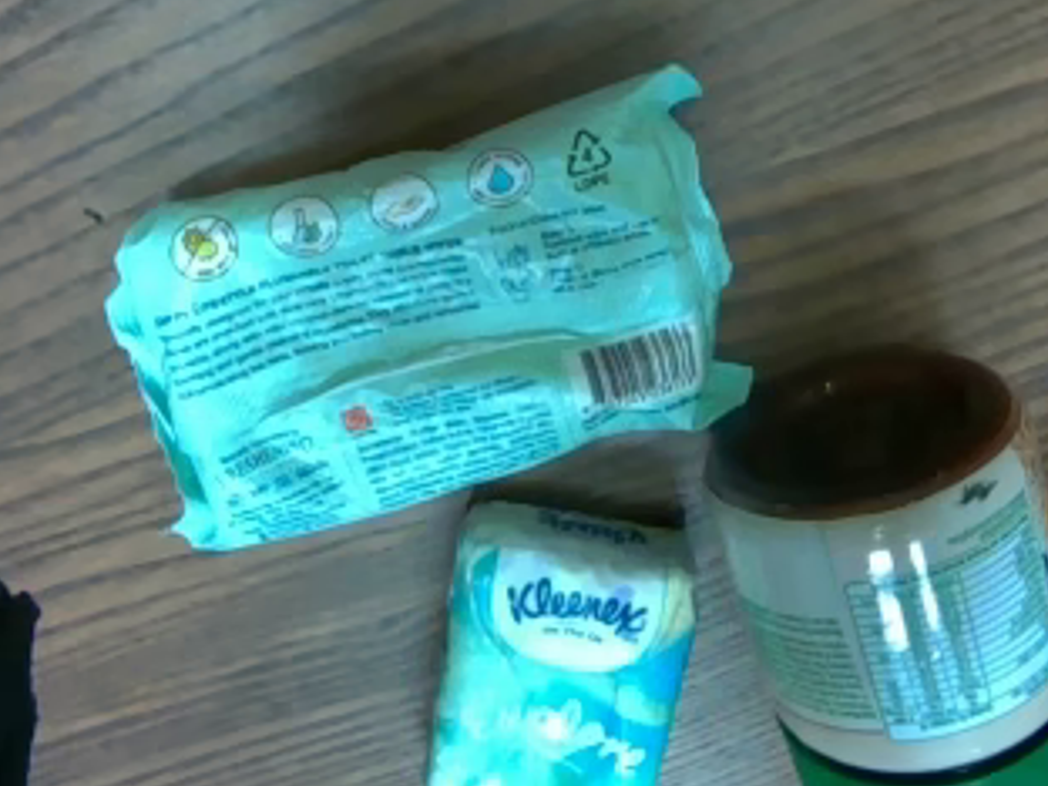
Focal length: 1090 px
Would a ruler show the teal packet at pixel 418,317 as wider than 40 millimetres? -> Yes
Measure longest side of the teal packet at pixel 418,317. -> It's 121 millimetres long.
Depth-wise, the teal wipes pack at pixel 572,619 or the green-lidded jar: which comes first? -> The green-lidded jar, by the look of it.
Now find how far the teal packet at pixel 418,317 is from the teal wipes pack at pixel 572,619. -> I get 73 millimetres.
